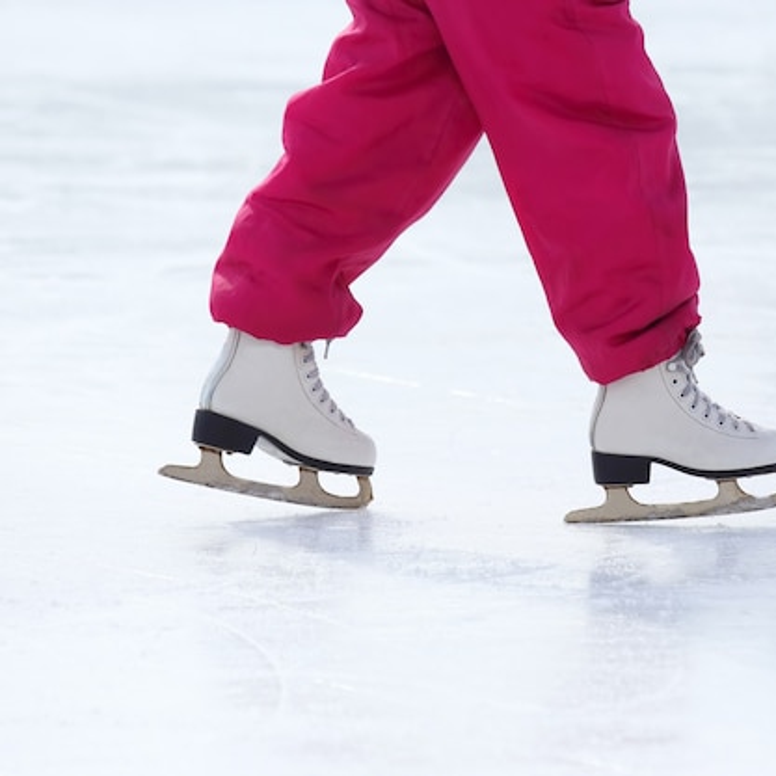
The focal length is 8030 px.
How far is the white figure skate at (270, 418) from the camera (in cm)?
1007.6
